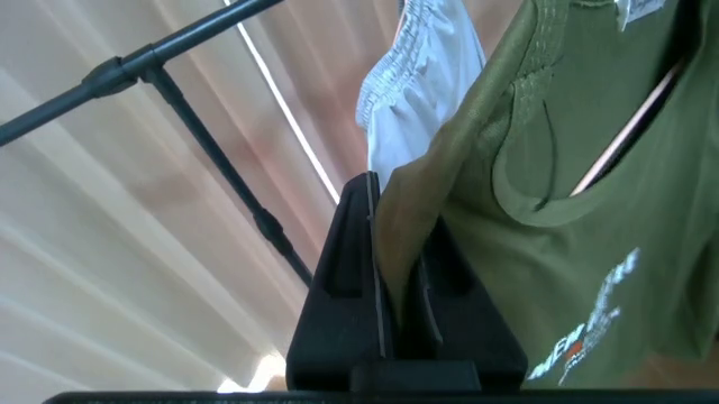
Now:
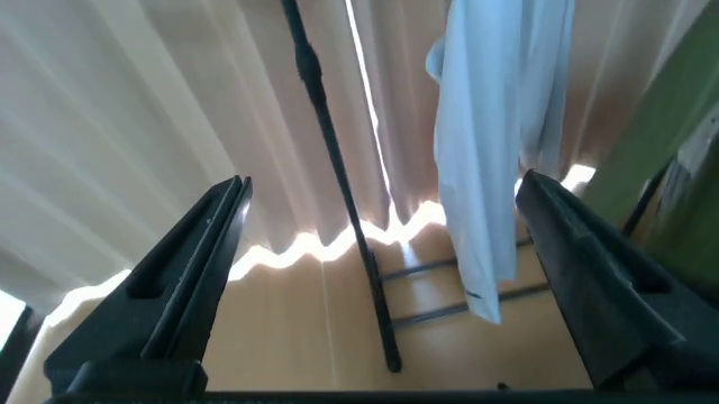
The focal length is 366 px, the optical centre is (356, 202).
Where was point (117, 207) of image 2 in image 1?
[123, 355]
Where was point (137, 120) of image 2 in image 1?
[131, 274]
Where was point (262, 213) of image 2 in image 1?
[265, 330]
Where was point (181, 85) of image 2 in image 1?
[166, 236]
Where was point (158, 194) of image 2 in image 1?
[161, 335]
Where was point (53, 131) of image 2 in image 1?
[54, 301]
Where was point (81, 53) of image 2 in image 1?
[72, 230]
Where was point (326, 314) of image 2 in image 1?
out of view
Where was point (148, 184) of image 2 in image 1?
[150, 328]
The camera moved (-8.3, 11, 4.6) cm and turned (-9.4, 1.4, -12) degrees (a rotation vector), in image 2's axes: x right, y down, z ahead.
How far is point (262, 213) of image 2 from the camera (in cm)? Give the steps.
Same point in image 1: (265, 330)
Lens distortion: small
Without the rotation = (265, 330) rotated by (9.4, -1.4, 12) degrees = (241, 245)
Disparity in y = 245 − 213 = 32 px
Pixels from centre = 245 − 202 = 43 px
Depth = (focal length × move down − pixels from centre × move ahead) ÷ disparity = (366 × 11 − 43 × 4.6) ÷ 32 = (4026 − 197.8) ÷ 32 = 3828.2 ÷ 32 = 119.6 cm
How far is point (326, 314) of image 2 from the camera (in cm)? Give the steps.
Same point in image 1: out of view, so can't triangulate
Depth by eye ≈ 115.4 cm
